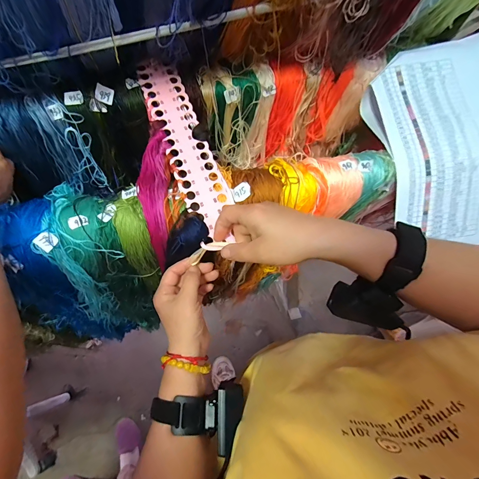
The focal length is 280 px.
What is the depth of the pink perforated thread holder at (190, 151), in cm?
36.8
